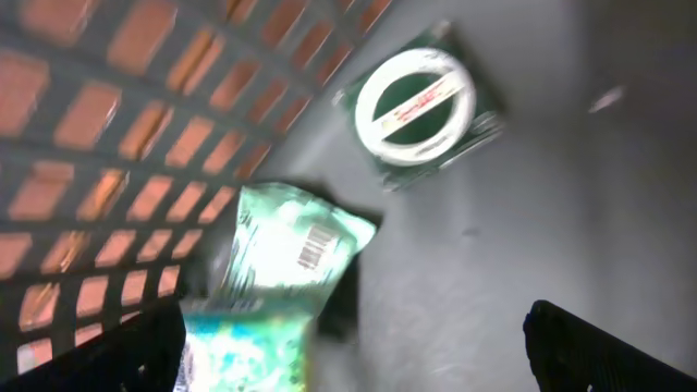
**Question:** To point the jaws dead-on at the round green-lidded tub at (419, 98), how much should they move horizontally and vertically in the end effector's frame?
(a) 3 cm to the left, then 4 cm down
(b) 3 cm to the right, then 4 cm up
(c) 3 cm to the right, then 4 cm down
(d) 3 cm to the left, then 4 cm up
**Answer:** (b)

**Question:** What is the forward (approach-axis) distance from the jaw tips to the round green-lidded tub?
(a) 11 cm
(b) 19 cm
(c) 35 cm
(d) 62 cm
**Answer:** (a)

